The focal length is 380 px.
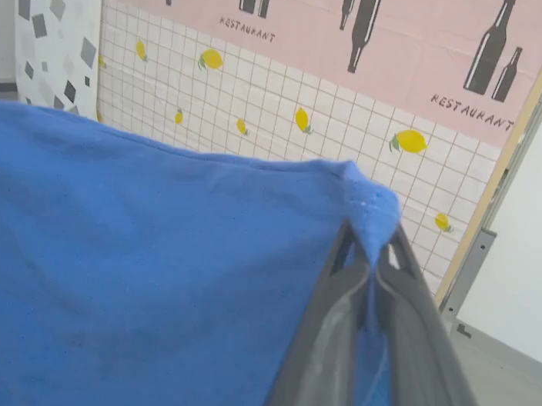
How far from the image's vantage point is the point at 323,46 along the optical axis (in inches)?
34.01

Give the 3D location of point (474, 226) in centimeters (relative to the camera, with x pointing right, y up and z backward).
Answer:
(43.9, -5.4, -76.1)

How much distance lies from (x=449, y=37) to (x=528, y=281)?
0.65 metres

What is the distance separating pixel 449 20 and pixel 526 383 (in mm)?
990

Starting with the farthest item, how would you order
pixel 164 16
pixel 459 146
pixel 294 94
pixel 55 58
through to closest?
pixel 55 58 → pixel 164 16 → pixel 294 94 → pixel 459 146

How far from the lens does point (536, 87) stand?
0.61m

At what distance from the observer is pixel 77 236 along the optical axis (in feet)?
0.54

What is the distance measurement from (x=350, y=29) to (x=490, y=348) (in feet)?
3.09

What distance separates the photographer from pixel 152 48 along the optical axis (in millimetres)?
1206

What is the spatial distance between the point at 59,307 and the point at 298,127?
0.86 m

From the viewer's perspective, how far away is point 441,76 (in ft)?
2.36

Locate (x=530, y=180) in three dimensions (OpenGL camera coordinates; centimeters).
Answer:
(62.3, 5.2, -81.4)

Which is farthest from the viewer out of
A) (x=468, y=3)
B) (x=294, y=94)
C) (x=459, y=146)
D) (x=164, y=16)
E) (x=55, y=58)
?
(x=55, y=58)

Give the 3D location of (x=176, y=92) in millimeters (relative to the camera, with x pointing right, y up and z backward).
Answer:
(-270, 328, -1198)

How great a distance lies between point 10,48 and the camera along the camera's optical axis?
198.8 cm

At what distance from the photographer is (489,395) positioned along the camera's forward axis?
924 millimetres

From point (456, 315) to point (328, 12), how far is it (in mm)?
885

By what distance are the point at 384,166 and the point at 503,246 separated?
39.5 cm

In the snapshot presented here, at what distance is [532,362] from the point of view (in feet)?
3.07

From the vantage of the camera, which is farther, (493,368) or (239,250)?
(493,368)

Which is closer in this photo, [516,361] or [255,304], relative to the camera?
[255,304]

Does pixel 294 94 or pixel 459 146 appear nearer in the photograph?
pixel 459 146

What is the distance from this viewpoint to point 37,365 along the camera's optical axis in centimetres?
16.5
